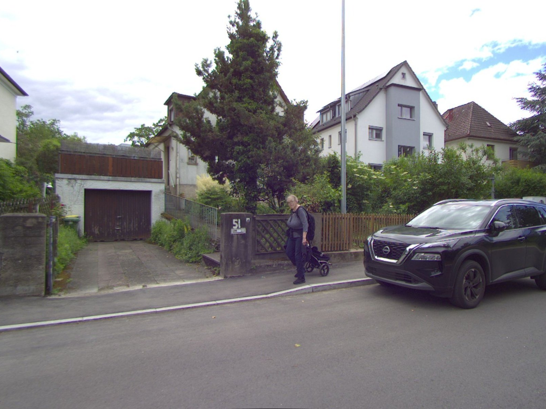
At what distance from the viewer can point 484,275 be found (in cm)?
533

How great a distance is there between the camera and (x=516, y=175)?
79.7ft

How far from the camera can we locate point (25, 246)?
16.9 ft

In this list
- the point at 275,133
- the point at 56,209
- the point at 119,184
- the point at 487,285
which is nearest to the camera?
the point at 487,285

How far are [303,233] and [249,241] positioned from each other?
1.37m

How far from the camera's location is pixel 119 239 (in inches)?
521

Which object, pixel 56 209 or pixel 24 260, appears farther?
pixel 56 209

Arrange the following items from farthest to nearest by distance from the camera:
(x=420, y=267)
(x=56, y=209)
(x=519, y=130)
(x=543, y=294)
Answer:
(x=519, y=130) > (x=56, y=209) > (x=543, y=294) > (x=420, y=267)

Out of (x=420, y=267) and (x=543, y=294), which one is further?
(x=543, y=294)

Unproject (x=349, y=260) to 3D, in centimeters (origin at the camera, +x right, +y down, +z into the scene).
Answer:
(190, 134, 838)

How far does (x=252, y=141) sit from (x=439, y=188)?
5676 mm

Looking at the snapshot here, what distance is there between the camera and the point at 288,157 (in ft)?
31.3

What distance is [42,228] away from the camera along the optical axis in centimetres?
539

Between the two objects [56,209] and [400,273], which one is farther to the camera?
[56,209]

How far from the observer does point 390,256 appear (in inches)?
217

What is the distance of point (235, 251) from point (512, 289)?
5.39m

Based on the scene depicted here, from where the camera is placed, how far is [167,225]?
12.2 meters

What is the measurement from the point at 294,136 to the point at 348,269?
14.7ft

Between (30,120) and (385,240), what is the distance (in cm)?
4583

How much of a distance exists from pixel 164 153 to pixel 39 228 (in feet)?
47.7

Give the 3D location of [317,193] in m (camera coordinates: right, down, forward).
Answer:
(1.11, -0.28, 8.39)

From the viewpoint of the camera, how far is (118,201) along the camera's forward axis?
13565 mm

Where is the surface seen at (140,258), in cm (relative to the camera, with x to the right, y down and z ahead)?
(-351, 136, 888)
